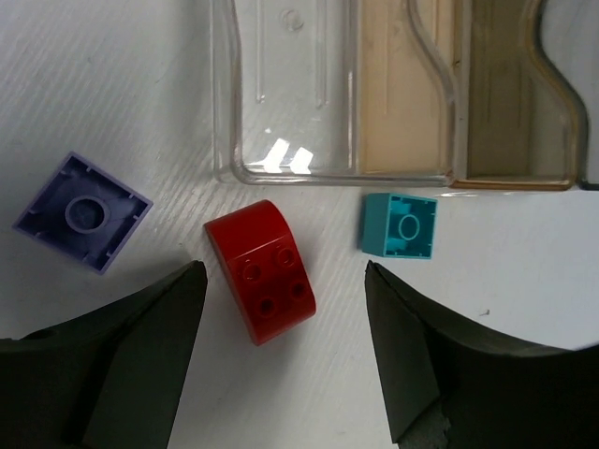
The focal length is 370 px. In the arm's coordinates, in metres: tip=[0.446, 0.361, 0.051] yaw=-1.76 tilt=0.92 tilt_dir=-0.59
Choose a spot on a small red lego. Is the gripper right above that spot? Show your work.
Small red lego: at (253, 240)
Going straight down, the gripper lands at: (273, 266)
Gap right in the picture ≈ -0.008 m
Gap up in the picture ≈ 0.012 m
Picture right, in the arm's axes = (cos(yaw), sin(yaw)) = (cos(-1.76), sin(-1.76)) = (-0.188, -0.982)
Picture up, in the arm's axes = (-sin(yaw), cos(yaw)) = (0.982, -0.188)
Move = gap right × picture right + gap up × picture up = -0.008 × (-0.188, -0.982) + 0.012 × (0.982, -0.188) = (0.013, 0.006) m
New position = tip + move = (0.446, 0.361) + (0.013, 0.006) = (0.459, 0.367) m
Length of the move = √(0.013² + 0.006²) = 0.014 m
Lined up (within 0.02 m)? 0.014 < 0.02, so yes
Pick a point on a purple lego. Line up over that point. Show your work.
Purple lego: at (84, 214)
Going straight down, the gripper lands at: (273, 266)
Gap right in the picture ≈ -0.072 m
Gap up in the picture ≈ 0.023 m
Picture right, in the arm's axes = (cos(yaw), sin(yaw)) = (cos(-1.76), sin(-1.76)) = (-0.188, -0.982)
Picture up, in the arm's axes = (-sin(yaw), cos(yaw)) = (0.982, -0.188)
Move = gap right × picture right + gap up × picture up = -0.072 × (-0.188, -0.982) + 0.023 × (0.982, -0.188) = (0.036, 0.066) m
New position = tip + move = (0.446, 0.361) + (0.036, 0.066) = (0.482, 0.427) m
Length of the move = √(0.036² + 0.066²) = 0.075 m
Already lined up (within 0.02 m)? 0.075 ≥ 0.02, so no
